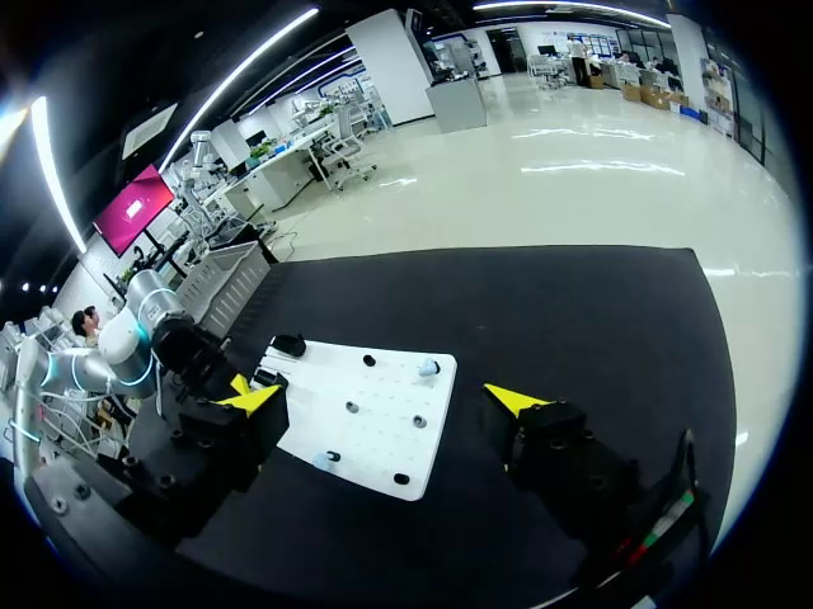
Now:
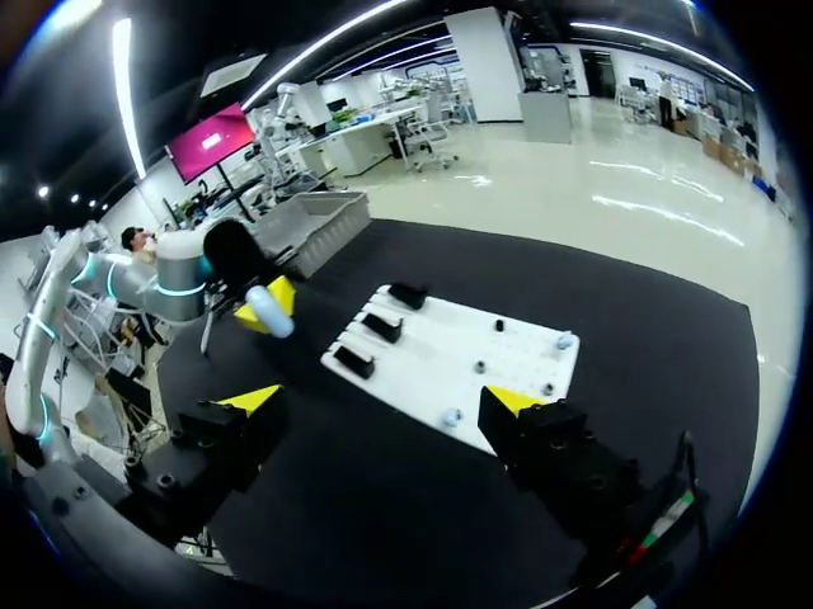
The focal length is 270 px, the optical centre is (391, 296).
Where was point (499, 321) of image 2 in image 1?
[367, 356]
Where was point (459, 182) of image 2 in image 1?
[381, 190]
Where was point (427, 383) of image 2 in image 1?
[311, 428]
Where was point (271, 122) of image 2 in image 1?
[190, 174]
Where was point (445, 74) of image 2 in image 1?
[356, 84]
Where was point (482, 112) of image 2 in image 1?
[395, 115]
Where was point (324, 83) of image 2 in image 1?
[240, 119]
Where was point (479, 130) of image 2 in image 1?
[395, 133]
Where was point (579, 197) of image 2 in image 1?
[502, 175]
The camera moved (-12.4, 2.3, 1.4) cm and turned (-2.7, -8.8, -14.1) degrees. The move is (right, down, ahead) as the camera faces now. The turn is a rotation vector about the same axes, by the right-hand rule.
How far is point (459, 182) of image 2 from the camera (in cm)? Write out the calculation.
Same point in image 1: (381, 190)
Lens distortion: too large to triangulate
Depth ≈ 240.8 cm
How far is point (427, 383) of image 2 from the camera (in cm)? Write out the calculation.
Same point in image 1: (311, 428)
Lens distortion: too large to triangulate
Depth ≈ 28.8 cm
